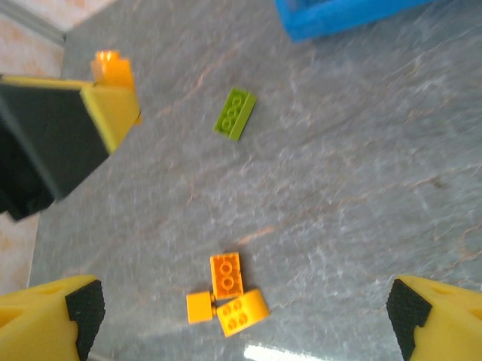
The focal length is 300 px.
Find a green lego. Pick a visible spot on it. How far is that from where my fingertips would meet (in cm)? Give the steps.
Where the fingertips would meet: at (245, 288), depth ≈ 9.3 cm
Green lego: at (239, 103), depth ≈ 38.4 cm
Forward = object depth − fingertip depth = 38.4 − 9.3 = 29.1 cm
Right of the fingertips ≈ -0.6 cm
Down from the fingertips ≈ -13.3 cm
Total distance = √(forward² + right² + down²) = √(29.1² + (-0.6)² + (-13.3)²) = 32.0 cm
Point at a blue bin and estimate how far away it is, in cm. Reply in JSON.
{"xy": [306, 19], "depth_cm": 31.2}
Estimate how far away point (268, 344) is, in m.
0.327
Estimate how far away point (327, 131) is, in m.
0.337
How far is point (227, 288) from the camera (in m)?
0.341
